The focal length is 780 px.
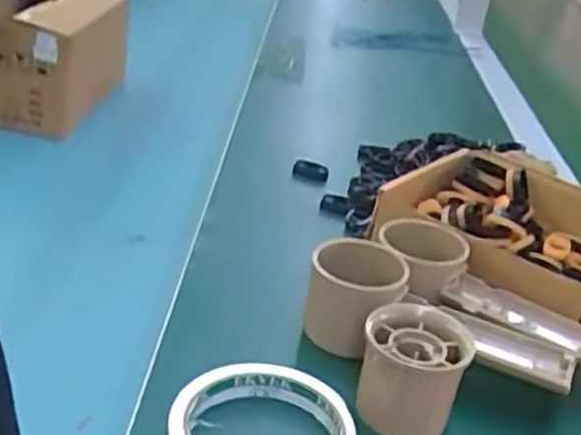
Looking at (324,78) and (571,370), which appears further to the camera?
(324,78)

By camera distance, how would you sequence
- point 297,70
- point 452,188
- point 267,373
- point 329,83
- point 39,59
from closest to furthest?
point 267,373 → point 452,188 → point 297,70 → point 329,83 → point 39,59

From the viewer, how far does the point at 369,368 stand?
15.69 inches

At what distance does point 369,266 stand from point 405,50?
0.673m

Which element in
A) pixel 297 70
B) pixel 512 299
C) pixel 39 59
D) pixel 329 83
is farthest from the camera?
pixel 39 59

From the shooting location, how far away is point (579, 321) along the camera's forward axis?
466 mm

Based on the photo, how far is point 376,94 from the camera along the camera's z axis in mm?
1205

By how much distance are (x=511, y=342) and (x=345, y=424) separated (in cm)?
12.0

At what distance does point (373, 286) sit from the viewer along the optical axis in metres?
0.439

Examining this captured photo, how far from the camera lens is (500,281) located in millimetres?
496

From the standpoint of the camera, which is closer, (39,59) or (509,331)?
(509,331)

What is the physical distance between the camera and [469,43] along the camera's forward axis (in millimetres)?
1086

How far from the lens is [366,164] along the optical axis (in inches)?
27.76

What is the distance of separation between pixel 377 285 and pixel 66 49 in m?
1.757

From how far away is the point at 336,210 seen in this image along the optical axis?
622mm

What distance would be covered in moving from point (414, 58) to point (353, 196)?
49.3cm

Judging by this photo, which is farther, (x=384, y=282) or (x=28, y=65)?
(x=28, y=65)

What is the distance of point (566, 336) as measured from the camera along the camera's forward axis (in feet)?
1.508

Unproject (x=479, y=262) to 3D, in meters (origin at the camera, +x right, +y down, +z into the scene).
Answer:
(0.123, 0.029, 0.505)

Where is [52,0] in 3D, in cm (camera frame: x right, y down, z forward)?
(-61.8, -56.5, 201.7)

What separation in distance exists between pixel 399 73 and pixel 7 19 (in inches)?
49.67

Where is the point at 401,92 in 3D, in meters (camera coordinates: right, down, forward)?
(0.162, -0.183, 1.141)

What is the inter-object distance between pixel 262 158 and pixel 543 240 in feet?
1.658
